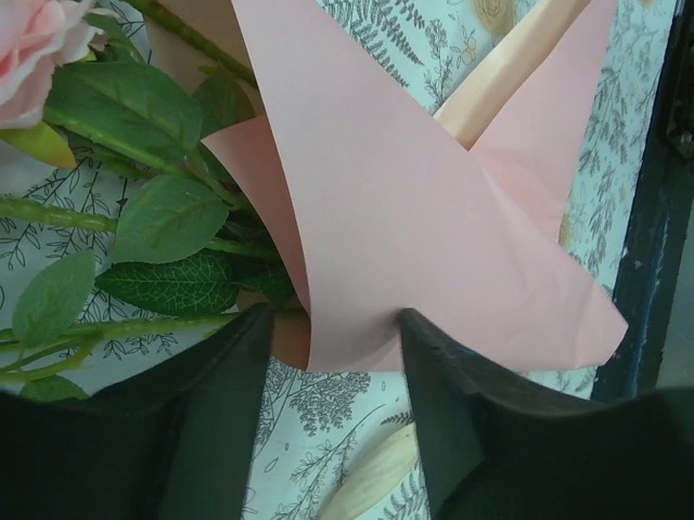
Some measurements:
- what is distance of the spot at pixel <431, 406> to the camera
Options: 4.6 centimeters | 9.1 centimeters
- 9.1 centimeters
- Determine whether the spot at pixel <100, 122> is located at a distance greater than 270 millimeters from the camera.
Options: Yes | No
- No
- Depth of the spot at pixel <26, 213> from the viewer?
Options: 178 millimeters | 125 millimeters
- 125 millimeters
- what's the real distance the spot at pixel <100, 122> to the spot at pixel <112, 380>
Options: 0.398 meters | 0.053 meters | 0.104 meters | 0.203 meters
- 0.104 meters
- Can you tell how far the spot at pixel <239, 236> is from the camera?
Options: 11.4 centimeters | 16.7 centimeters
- 16.7 centimeters
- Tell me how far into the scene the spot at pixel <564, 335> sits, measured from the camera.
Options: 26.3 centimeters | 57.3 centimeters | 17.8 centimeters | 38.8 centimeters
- 26.3 centimeters
